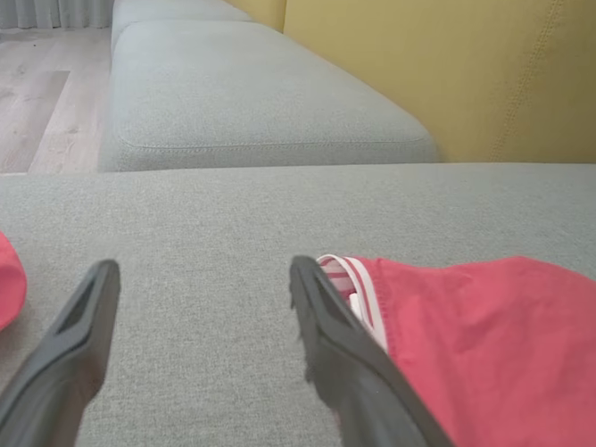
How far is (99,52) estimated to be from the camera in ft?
8.450

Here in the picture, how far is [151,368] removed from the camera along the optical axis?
0.804ft

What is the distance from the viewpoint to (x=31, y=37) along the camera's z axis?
9.189ft

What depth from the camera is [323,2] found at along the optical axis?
4.327 ft

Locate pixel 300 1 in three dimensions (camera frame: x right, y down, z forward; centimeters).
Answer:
(0.5, -73.1, 147.2)

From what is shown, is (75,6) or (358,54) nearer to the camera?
(358,54)

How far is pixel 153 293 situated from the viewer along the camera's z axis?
0.296m

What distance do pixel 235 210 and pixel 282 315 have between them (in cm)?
14.3

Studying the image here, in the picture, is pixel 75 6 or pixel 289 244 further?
pixel 75 6

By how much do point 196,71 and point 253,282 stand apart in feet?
2.225

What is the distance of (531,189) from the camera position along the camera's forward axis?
529 millimetres

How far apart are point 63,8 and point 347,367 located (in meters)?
3.986

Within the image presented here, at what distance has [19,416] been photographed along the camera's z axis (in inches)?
2.24

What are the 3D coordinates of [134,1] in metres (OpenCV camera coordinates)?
(-0.800, -1.111, 2.056)

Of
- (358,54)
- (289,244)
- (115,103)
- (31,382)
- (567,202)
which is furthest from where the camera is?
(358,54)

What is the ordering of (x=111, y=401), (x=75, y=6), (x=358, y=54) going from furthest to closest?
(x=75, y=6), (x=358, y=54), (x=111, y=401)

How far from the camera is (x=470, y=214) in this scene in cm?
45.0

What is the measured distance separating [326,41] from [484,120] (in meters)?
0.670

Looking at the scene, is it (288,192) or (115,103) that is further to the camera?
(115,103)

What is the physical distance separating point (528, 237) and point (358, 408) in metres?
0.400

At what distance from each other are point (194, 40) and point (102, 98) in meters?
0.890

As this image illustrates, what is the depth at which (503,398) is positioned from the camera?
9.76 inches

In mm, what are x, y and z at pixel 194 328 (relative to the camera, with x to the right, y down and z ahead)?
(-67, 69, 276)
